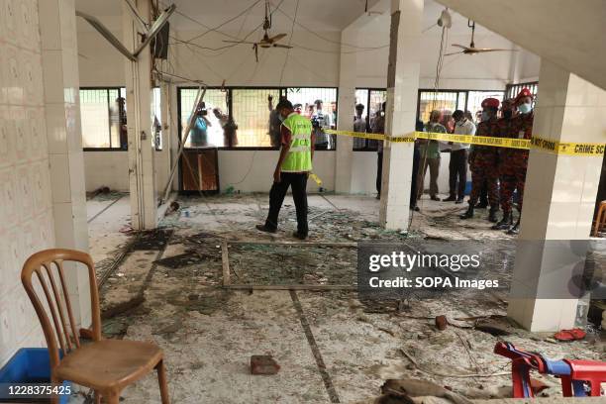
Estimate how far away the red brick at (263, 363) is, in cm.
267.4
